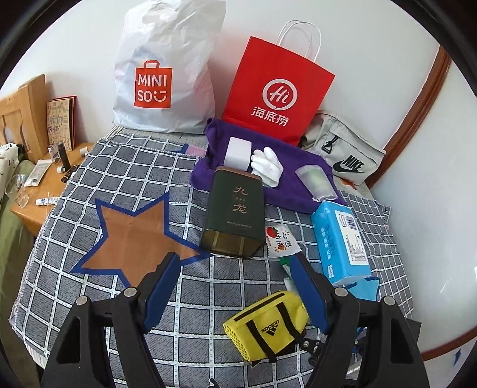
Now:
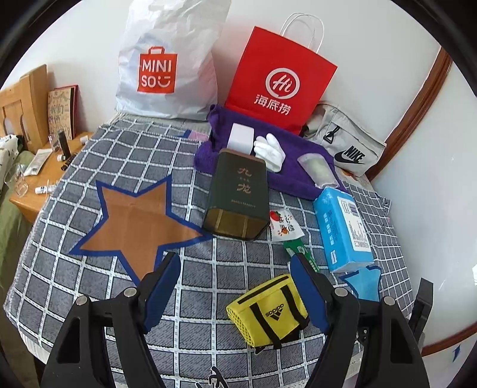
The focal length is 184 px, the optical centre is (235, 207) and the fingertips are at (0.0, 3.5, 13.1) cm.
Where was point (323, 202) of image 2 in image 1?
[320, 217]
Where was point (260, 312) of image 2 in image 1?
[255, 329]
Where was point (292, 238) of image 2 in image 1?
[289, 254]
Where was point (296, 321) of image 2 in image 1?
[291, 336]
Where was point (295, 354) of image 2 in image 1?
[290, 366]
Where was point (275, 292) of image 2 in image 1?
[271, 308]
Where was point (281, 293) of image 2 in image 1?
[277, 310]
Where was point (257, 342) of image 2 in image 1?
[253, 357]
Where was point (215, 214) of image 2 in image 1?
[211, 235]
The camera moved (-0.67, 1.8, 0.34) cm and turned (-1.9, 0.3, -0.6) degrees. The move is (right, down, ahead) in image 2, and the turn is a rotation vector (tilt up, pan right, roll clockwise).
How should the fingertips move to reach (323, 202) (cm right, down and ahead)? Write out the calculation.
Same point in image 1: (320, 217)
Lens distortion: small
Corrected for the turn = (320, 217) rotated by (1.9, -0.3, 0.6) degrees = (319, 212)
Shift in y = 212 − 202 = 10 px
Pixels from centre = 212 − 207 = 5 px
Depth = (focal length × move down − pixels from centre × move ahead) ÷ shift = (184 × 1.8 − 5 × 0.34) ÷ 10 = (331.2 − 1.7) ÷ 10 = 329.5 ÷ 10 = 33.0 cm
Right of the camera ≈ 17.2 cm
Down from the camera ≈ -0.9 cm
From the fingertips = (right, down, depth) − fingertips = (17.2, -0.9, 33.0) − (0.0, 3.5, 13.1) = (17.2, -4.4, 19.9) cm
If I closed now, would that point be between the fingertips? no
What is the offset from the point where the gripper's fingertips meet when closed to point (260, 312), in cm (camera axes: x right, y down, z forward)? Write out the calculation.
Same point in image 1: (255, 329)
Lens distortion: too large to triangulate
Depth ≈ 18.7 cm
Right of the camera ≈ 2.9 cm
Down from the camera ≈ 12.2 cm
From the fingertips = (right, down, depth) − fingertips = (2.9, 12.2, 18.7) − (0.0, 3.5, 13.1) = (2.9, 8.7, 5.6) cm
If I closed now, would that point be between the fingertips? no
